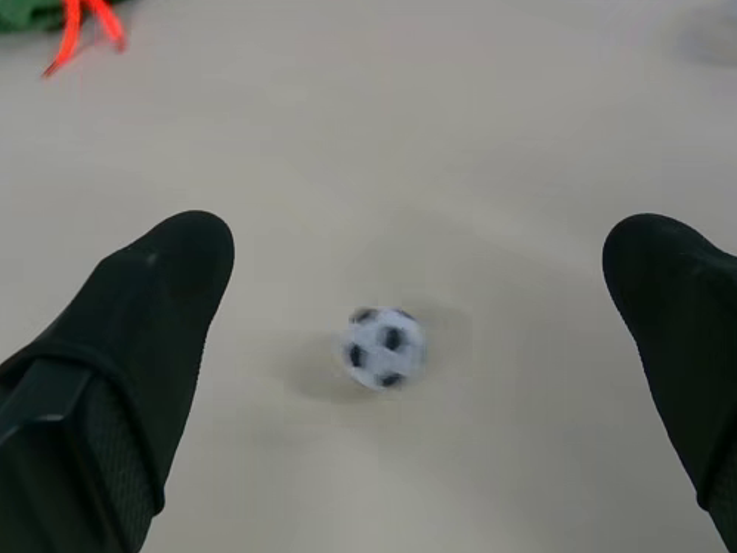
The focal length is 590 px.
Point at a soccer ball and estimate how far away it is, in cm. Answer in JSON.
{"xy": [383, 348], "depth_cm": 15.3}
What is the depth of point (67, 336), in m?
0.063
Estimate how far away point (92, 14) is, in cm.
35.3
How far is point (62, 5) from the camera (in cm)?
34.4
